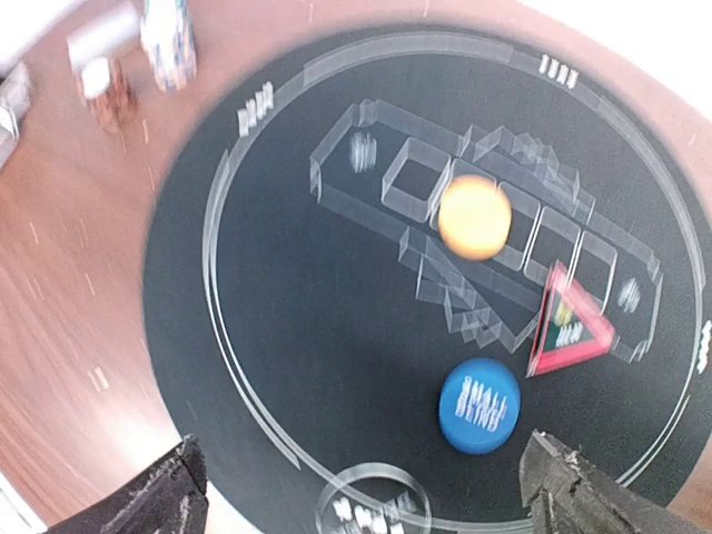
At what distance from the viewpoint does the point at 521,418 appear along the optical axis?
7.84 inches

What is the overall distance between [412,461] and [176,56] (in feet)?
1.14

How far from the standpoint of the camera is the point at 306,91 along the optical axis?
28.2cm

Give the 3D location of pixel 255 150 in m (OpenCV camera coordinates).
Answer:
(-0.077, -0.082, 0.259)

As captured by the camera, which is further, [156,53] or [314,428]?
[156,53]

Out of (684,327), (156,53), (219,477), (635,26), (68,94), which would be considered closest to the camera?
(219,477)

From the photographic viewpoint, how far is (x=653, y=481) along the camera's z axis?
0.591ft

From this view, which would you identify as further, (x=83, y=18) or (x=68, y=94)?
(x=83, y=18)

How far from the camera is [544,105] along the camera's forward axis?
0.29m

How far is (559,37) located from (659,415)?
0.41 meters

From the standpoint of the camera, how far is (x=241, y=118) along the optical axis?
0.27 meters

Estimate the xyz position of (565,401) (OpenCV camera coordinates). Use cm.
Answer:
(12.8, 8.6, 20.3)

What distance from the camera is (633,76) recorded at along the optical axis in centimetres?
33.7

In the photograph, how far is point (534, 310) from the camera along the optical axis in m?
0.22

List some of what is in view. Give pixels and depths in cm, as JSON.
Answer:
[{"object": "blue button", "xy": [477, 406], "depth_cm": 19.8}, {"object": "mat", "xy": [288, 334], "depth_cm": 21.3}, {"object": "red triangle marker", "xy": [571, 327], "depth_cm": 21.8}, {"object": "orange button", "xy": [476, 217], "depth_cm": 24.2}]

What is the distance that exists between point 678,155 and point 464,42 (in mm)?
259

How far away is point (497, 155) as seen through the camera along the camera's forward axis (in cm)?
26.7

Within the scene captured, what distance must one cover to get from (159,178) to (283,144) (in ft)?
0.32
